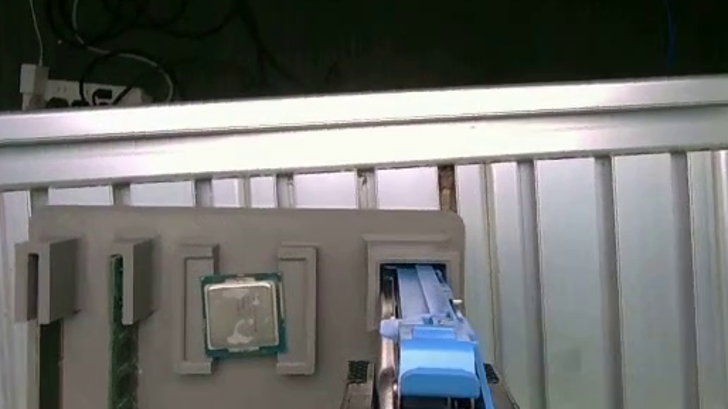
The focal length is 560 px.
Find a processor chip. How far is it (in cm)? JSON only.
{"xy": [242, 304], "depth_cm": 25.6}
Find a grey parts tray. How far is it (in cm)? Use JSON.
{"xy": [176, 392], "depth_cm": 26.7}
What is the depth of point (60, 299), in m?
0.249
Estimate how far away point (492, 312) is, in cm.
28.2
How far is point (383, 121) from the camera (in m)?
0.279
